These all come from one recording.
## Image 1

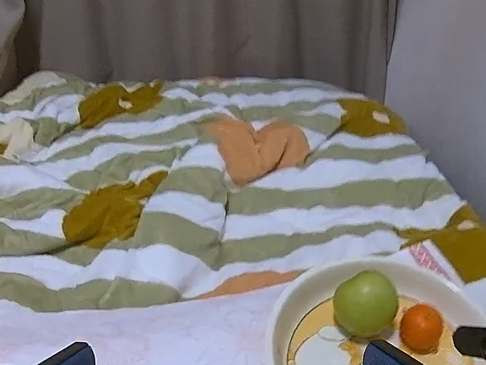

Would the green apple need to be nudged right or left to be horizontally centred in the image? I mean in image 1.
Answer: left
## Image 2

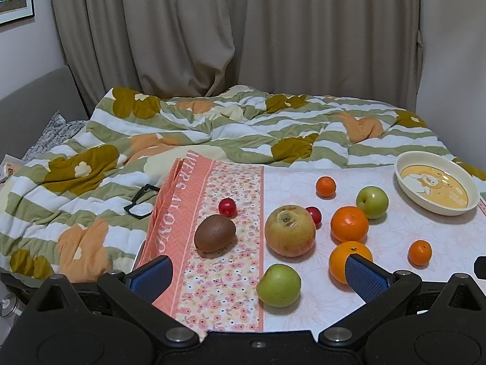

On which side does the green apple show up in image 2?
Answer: right
